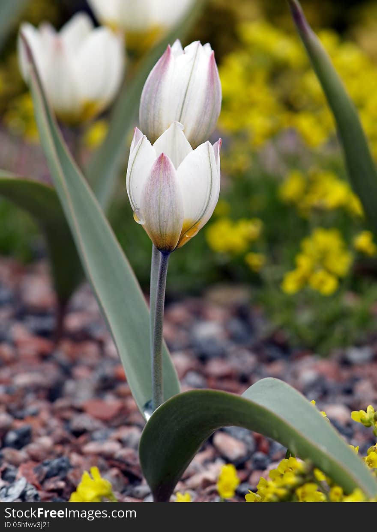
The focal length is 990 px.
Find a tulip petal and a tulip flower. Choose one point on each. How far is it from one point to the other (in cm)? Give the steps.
Tulip petal: at (195, 92), depth ≈ 31.4 cm
Tulip flower: at (172, 185), depth ≈ 29.4 cm
Gap across the image ≈ 3.2 cm
Depth gap = 31.4 - 29.4 = 2.0 cm
Distance = sqrt(gap across the image^2 + depth gap^2) = sqrt(3.2^2 + 2.0^2) = 3.8 cm
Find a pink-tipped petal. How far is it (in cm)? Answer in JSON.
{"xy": [162, 205], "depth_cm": 29.6}
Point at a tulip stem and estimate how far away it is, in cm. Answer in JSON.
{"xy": [158, 324], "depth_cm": 32.0}
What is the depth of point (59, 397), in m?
0.487
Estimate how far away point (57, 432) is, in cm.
44.0
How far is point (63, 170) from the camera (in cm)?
39.4
